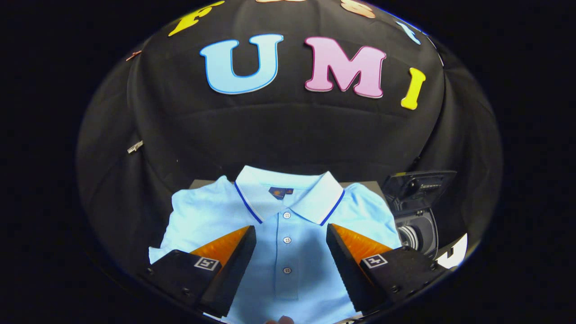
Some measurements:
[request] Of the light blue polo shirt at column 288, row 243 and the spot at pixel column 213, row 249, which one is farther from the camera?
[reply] The light blue polo shirt at column 288, row 243.
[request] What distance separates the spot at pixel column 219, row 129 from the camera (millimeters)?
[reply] 597 mm.
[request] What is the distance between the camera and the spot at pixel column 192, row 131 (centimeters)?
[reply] 58.6 cm.
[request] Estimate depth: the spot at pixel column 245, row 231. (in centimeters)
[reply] 13.1 cm.
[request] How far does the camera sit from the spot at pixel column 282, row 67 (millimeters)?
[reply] 432 mm.
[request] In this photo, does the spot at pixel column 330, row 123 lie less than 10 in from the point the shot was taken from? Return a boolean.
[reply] False
